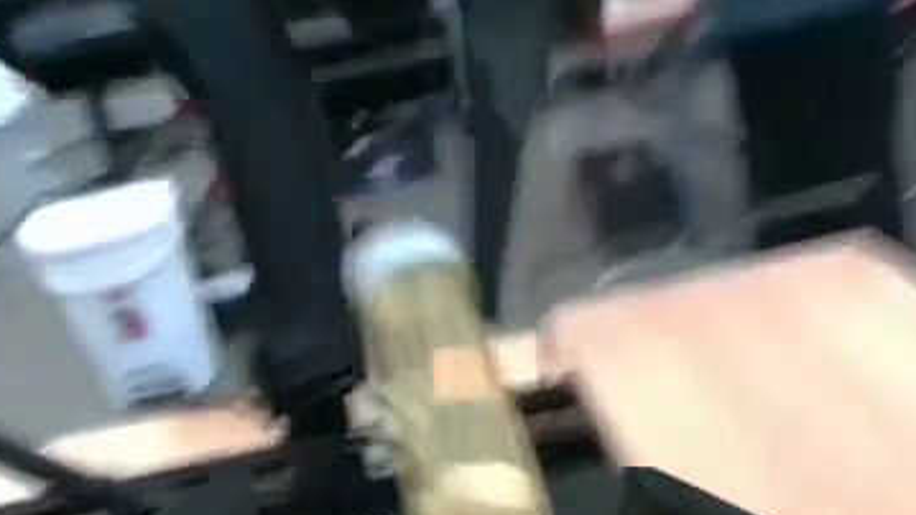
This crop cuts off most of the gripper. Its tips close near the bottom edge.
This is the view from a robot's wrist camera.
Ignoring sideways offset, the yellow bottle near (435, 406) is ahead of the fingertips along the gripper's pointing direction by 0.060 m.
